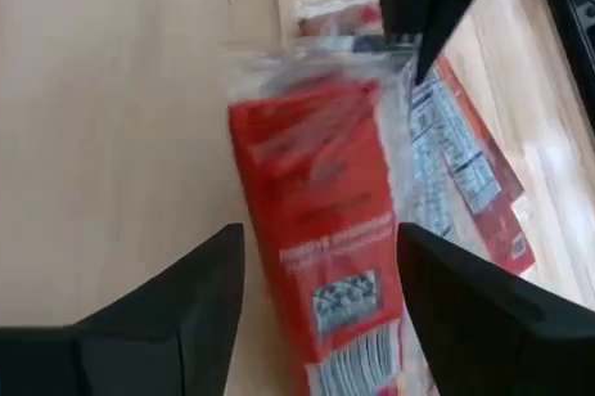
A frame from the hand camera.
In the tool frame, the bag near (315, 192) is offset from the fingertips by 0.1 inches to the left, 0.3 inches up and 0.5 inches forward.
